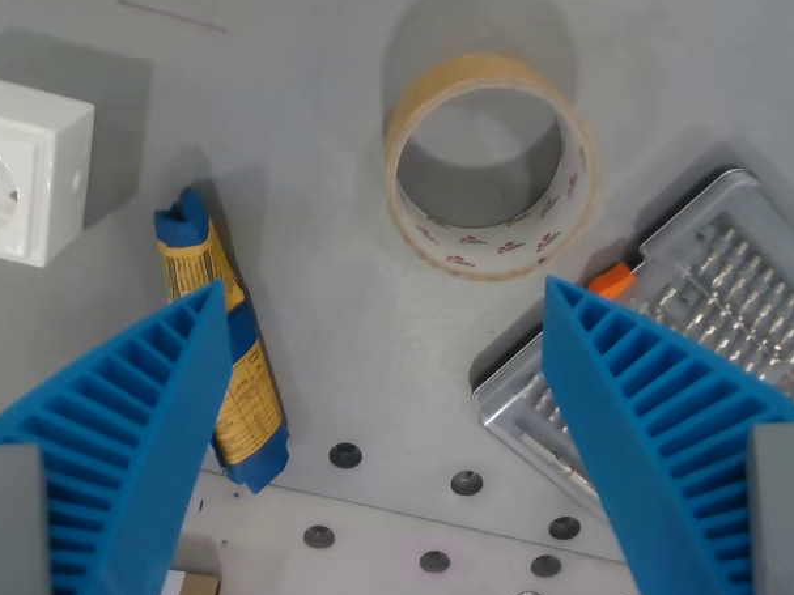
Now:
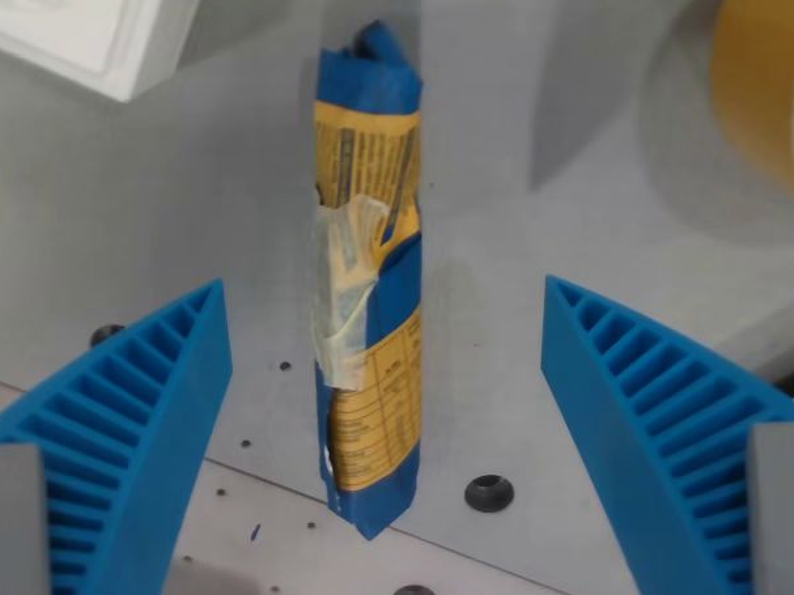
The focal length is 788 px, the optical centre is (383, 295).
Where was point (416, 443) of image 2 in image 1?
[278, 428]
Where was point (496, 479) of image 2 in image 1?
[350, 446]
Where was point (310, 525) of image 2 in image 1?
[235, 494]
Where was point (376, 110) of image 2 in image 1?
[181, 245]
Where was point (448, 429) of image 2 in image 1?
[305, 417]
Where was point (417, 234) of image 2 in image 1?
[244, 302]
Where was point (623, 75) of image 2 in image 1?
[340, 190]
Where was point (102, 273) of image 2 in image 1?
[67, 355]
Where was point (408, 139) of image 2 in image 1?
[205, 256]
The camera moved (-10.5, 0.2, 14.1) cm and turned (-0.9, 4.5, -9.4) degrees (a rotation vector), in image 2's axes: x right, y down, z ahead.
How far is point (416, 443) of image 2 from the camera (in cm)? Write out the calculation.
In image 1: (278, 428)
Lens distortion: small
Corrected for the turn = (278, 428) rotated by (0.9, -4.5, 9.4) degrees = (195, 393)
Parallax in x = 195 - 416 = -221 px
Pixels from centre = 195 - 383 = -188 px
Depth = (focal length * move right - pixels from centre * move ahead) / parallax = (788 * (-10.5) - (-188) * 14.1) / (-221) = (-8274 - (-2650.8)) / (-221) = -5623.2 / (-221) = 25.4 cm
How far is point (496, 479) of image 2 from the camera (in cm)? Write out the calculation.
In image 1: (350, 446)
Lens distortion: small
Corrected for the turn = (350, 446) rotated by (0.9, -4.5, 9.4) degrees = (265, 422)
Parallax in x = 265 - 496 = -231 px
Pixels from centre = 265 - 383 = -118 px
Depth = (focal length * move right - pixels from centre * move ahead) / parallax = (788 * (-10.5) - (-118) * 14.1) / (-231) = (-8274 - (-1663.8)) / (-231) = -6610.2 / (-231) = 28.6 cm
